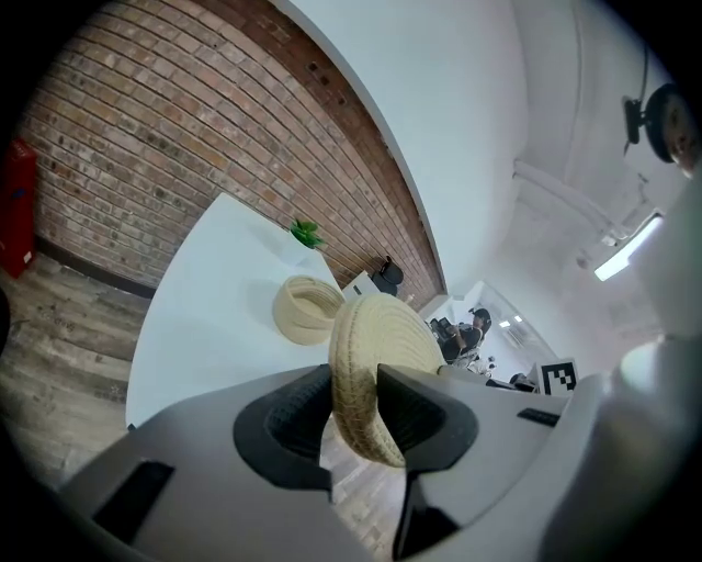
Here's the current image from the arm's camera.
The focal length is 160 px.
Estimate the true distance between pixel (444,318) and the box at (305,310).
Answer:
2797 mm
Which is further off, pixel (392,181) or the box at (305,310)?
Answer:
Pixel (392,181)
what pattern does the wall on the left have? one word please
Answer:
brick
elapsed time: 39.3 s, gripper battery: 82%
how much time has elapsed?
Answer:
39.3 seconds have elapsed.
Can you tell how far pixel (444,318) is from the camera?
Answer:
2520 mm
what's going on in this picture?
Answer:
a gripper is holding a round woven cream-coloured piece near a white table, in a room where someone is sitting in the background.
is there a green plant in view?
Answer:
yes, a small one on the table.
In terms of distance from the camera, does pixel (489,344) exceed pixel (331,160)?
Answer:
Yes
